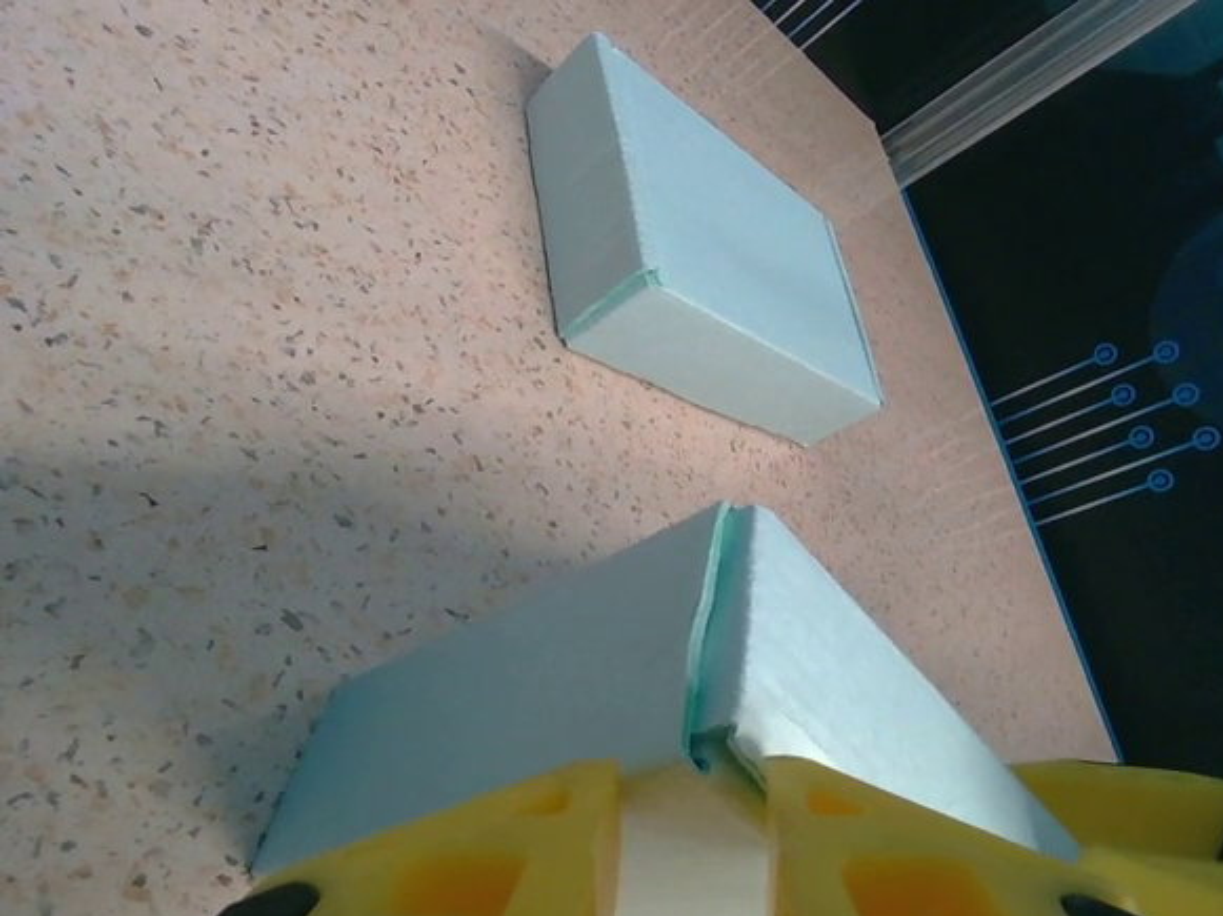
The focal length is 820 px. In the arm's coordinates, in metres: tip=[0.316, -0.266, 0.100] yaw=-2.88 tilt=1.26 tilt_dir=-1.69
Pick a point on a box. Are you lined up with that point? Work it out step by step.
Box: pixel (506, 674)
Spot straight below the gripper: (684, 805)
Error right in the picture: about -0.003 m
Error up in the picture: about 0.024 m
Picture right, in the arm's axes = (cos(yaw), sin(yaw)) = (cos(-2.88), sin(-2.88)) = (-0.966, -0.259)
Picture up, in the arm's axes = (-sin(yaw), cos(yaw)) = (0.259, -0.966)
Move = error right * picture right + error up * picture up = -0.003 * (-0.966, -0.259) + 0.024 * (0.259, -0.966) = (0.009, -0.022) m
Target = tip + move = (0.316, -0.266) + (0.009, -0.022) = (0.325, -0.288) m
Length of the move = sqrt(0.009^2 + (-0.022)^2) = 0.024 m
Lined up (within 0.02 m)? 0.024 >= 0.02, so no
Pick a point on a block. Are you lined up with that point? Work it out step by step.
Block: pixel (706, 253)
Spot straight below the gripper: (684, 805)
Error right in the picture: about 0.066 m
Error up in the picture: about 0.201 m
Picture right, in the arm's axes = (cos(yaw), sin(yaw)) = (cos(-2.88), sin(-2.88)) = (-0.966, -0.259)
Picture up, in the arm's axes = (-sin(yaw), cos(yaw)) = (0.259, -0.966)
Move = error right * picture right + error up * picture up = 0.066 * (-0.966, -0.259) + 0.201 * (0.259, -0.966) = (-0.012, -0.211) m
Target = tip + move = (0.316, -0.266) + (-0.012, -0.211) = (0.304, -0.477) m
Length of the move = sqrt((-0.012)^2 + (-0.211)^2) = 0.211 m
Lined up (within 0.02 m)? 0.211 >= 0.02, so no
